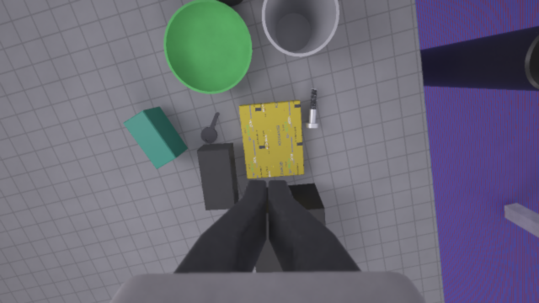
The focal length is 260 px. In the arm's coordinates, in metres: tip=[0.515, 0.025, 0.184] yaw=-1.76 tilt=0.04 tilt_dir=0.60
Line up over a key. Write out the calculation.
Key: at (210, 131)
Spot straight below the gripper: (271, 123)
Error right in the image ~ -0.093 m
Error up in the image ~ -0.015 m
Image right, in the arm's axes = (cos(yaw), sin(yaw)) = (cos(-1.76), sin(-1.76)) = (-0.188, -0.982)
Image up, in the arm's axes = (-sin(yaw), cos(yaw)) = (0.982, -0.188)
Move = error right * image right + error up * image up = -0.093 * (-0.188, -0.982) + (-0.015) * (0.982, -0.188) = (0.003, 0.094) m
Goal = tip + move = (0.515, 0.025) + (0.003, 0.094) = (0.518, 0.119) m
Length of the move = sqrt(0.003**2 + 0.094**2) = 0.094 m
Lined up to begin with (within 0.02 m)? 0.094 >= 0.02, so no
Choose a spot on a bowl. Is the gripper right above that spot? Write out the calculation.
Bowl: at (207, 46)
Spot straight below the gripper: (271, 123)
Error right in the image ~ -0.089 m
Error up in the image ~ 0.105 m
Image right, in the arm's axes = (cos(yaw), sin(yaw)) = (cos(-1.76), sin(-1.76)) = (-0.188, -0.982)
Image up, in the arm's axes = (-sin(yaw), cos(yaw)) = (0.982, -0.188)
Move = error right * image right + error up * image up = -0.089 * (-0.188, -0.982) + 0.105 * (0.982, -0.188) = (0.120, 0.068) m
Goal = tip + move = (0.515, 0.025) + (0.120, 0.068) = (0.635, 0.093) m
Length of the move = sqrt(0.120**2 + 0.068**2) = 0.138 m
Lined up (within 0.02 m)? 0.138 >= 0.02, so no
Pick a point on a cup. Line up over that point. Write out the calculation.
Cup: at (300, 24)
Spot straight below the gripper: (271, 123)
Error right in the image ~ 0.039 m
Error up in the image ~ 0.133 m
Image right, in the arm's axes = (cos(yaw), sin(yaw)) = (cos(-1.76), sin(-1.76)) = (-0.188, -0.982)
Image up, in the arm's axes = (-sin(yaw), cos(yaw)) = (0.982, -0.188)
Move = error right * image right + error up * image up = 0.039 * (-0.188, -0.982) + 0.133 * (0.982, -0.188) = (0.123, -0.063) m
Goal = tip + move = (0.515, 0.025) + (0.123, -0.063) = (0.638, -0.038) m
Length of the move = sqrt(0.123**2 + (-0.063)**2) = 0.138 m
Lined up to begin with (within 0.02 m)? 0.138 >= 0.02, so no
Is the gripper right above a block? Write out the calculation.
Block: at (218, 176)
Spot straight below the gripper: (271, 123)
Error right in the image ~ -0.077 m
Error up in the image ~ -0.074 m
Image right, in the arm's axes = (cos(yaw), sin(yaw)) = (cos(-1.76), sin(-1.76)) = (-0.188, -0.982)
Image up, in the arm's axes = (-sin(yaw), cos(yaw)) = (0.982, -0.188)
Move = error right * image right + error up * image up = -0.077 * (-0.188, -0.982) + (-0.074) * (0.982, -0.188) = (-0.058, 0.090) m
Goal = tip + move = (0.515, 0.025) + (-0.058, 0.090) = (0.457, 0.115) m
Length of the move = sqrt((-0.058)**2 + 0.090**2) = 0.107 m
Lined up (within 0.02 m)? 0.107 >= 0.02, so no
